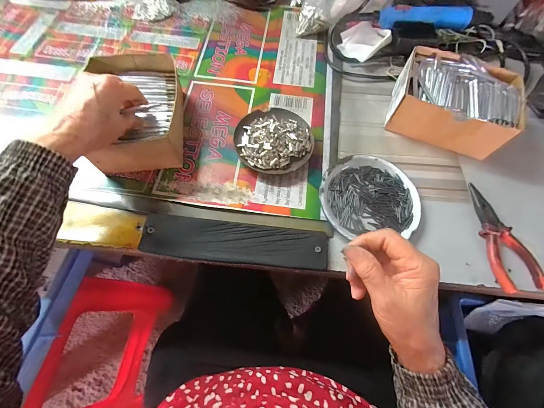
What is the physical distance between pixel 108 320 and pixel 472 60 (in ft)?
3.82

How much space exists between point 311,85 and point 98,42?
1.299 ft

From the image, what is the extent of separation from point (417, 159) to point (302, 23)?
32.9 centimetres

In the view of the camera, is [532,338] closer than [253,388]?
No

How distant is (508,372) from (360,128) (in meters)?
0.43

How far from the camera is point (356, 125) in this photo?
16.68 inches

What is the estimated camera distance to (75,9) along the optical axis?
506mm

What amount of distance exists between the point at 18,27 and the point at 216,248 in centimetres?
57.0

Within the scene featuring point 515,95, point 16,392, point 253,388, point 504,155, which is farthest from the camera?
point 504,155

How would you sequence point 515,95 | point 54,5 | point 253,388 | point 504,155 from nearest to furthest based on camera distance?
point 253,388 < point 515,95 < point 504,155 < point 54,5

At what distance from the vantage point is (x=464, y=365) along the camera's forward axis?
377 millimetres

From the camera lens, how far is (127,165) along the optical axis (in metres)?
0.35

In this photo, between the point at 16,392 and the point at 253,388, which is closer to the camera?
the point at 16,392

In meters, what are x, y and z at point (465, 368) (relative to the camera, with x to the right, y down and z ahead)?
(0.273, 0.232, 0.376)

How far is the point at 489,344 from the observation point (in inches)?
16.16

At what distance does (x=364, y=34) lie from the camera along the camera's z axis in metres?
0.49

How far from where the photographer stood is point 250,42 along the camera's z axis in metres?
0.49

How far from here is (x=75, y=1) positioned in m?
0.52

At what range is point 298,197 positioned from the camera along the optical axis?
36.4 centimetres

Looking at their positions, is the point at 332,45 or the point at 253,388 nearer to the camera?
the point at 253,388

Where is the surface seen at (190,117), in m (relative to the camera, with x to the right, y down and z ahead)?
(-0.128, -0.138, 0.413)

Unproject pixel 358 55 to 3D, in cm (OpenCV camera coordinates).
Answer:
(15.9, -27.3, 48.0)

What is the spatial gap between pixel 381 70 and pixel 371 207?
28.3 centimetres
